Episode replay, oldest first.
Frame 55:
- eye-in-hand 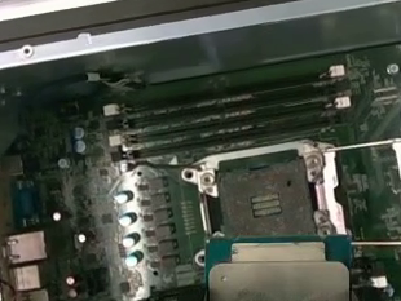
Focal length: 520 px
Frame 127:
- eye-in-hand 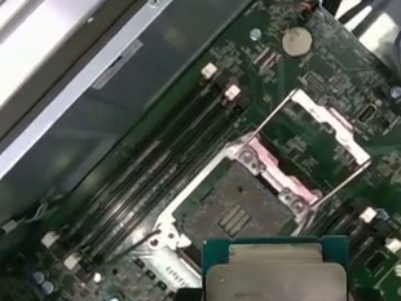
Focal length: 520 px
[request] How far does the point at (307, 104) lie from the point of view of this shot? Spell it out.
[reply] Thirty-three centimetres.
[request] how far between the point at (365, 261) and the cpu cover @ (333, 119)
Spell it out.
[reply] Nine centimetres.
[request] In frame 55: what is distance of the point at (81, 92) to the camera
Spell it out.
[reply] Thirty-four centimetres.
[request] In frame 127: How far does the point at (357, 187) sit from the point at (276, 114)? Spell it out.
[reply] Seven centimetres.
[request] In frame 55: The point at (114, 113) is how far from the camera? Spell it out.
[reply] Thirty-three centimetres.
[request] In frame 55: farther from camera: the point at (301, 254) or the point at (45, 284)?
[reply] The point at (45, 284).
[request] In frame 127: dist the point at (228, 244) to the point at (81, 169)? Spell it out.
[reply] Twenty-one centimetres.
